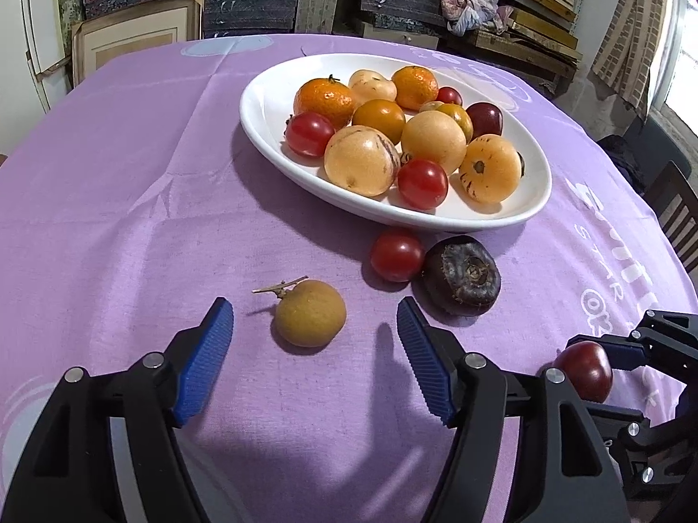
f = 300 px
(1) Would a gripper nudging the dark purple fruit @ (462, 276) straight to the image's vertical midline push it right or left?
Solution: left
(2) When adding a border on one side to centre the dark purple fruit @ (462, 276), which side is left without a border, left or right?
Solution: left
